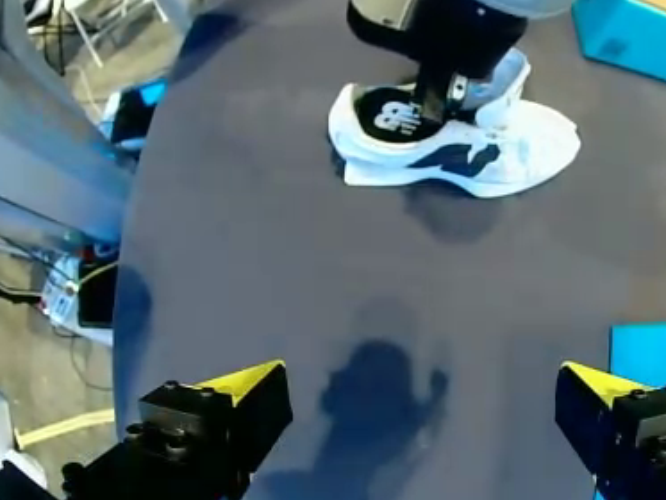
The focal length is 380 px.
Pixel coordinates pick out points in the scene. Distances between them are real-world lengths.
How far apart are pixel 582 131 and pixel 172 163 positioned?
22.22 inches

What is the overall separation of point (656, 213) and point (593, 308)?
17.5 centimetres

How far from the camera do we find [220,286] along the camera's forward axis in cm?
43.9

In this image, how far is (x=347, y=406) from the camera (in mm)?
394

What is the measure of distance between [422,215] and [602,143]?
0.278 meters

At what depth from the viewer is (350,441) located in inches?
15.18

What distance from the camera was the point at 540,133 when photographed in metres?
0.347

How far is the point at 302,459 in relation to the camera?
1.279ft

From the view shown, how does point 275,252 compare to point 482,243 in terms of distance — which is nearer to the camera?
point 482,243

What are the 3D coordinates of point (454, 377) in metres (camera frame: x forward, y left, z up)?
(0.381, -0.128, -0.142)

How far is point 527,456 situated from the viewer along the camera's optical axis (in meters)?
0.349

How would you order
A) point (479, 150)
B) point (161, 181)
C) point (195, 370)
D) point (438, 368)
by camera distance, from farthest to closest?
1. point (161, 181)
2. point (195, 370)
3. point (438, 368)
4. point (479, 150)

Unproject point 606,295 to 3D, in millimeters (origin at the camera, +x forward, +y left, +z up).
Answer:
(366, -326, -61)

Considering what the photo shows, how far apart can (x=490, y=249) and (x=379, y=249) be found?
4.98 inches

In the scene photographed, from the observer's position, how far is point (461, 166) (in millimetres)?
371

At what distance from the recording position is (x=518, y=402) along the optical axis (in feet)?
1.193

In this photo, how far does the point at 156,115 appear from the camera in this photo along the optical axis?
503 millimetres

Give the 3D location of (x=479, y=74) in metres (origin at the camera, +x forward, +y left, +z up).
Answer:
(0.229, -0.098, 0.125)

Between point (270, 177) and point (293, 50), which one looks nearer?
point (270, 177)

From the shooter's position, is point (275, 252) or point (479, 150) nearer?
point (479, 150)

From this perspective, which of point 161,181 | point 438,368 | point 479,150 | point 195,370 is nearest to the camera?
point 479,150

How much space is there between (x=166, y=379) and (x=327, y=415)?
21.1 centimetres

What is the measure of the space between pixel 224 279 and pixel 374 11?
33.5cm
